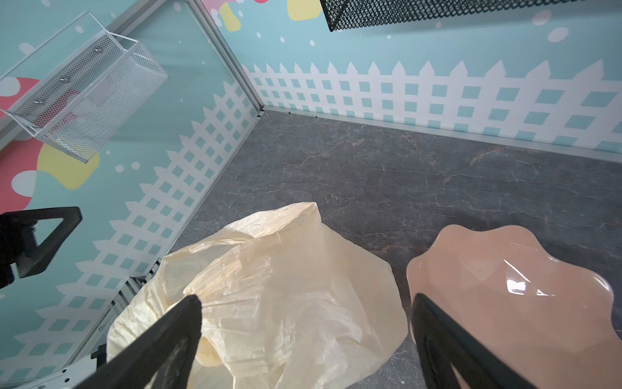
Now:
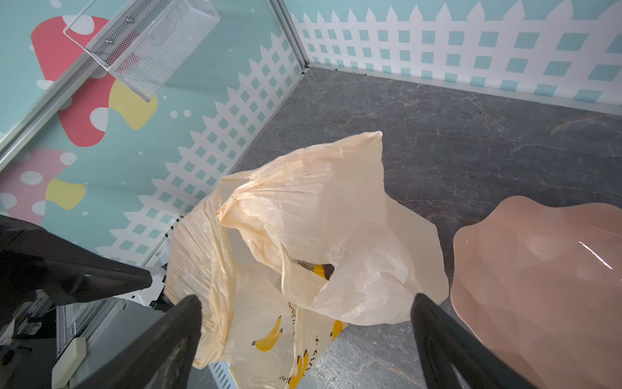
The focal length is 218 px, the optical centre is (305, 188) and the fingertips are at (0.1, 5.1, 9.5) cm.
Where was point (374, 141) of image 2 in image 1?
[310, 212]
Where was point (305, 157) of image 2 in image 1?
[243, 254]
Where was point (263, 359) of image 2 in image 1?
out of view
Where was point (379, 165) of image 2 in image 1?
[319, 234]
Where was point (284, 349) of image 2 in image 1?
out of view
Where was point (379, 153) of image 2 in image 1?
[317, 221]
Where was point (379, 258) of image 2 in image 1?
[332, 325]
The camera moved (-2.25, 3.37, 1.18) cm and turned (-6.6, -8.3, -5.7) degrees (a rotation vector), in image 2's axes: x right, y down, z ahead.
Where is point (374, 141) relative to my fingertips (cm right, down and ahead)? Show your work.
Same point in image 1: (310, 212)
Lens distortion: small, but non-square pixels can throw off triangulation
Depth ≈ 17.8 cm
Right of the camera ≈ 5.6 cm
Down from the camera ≈ -3.6 cm
From the fingertips = (right, down, depth) − fingertips = (5.6, -3.6, 17.8) − (0.1, 5.1, 9.5) = (5.5, -8.7, 8.3) cm
Between the fingers? no
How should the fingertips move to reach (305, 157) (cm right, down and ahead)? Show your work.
Same point in image 1: (243, 254)
Lens distortion: small, but non-square pixels can throw off triangulation
Depth ≈ 15.1 cm
Right of the camera = (x − centre x) × depth / focal length = (305 − 305) × 15.1 / 218 = 0.0 cm
Down from the camera = (y − centre y) × depth / focal length = (157 − 188) × 15.1 / 218 = -2.1 cm
From the fingertips = (right, down, depth) − fingertips = (0.0, -2.1, 15.1) − (0.1, 5.1, 9.5) = (-0.1, -7.2, 5.6) cm
Between the fingers? no
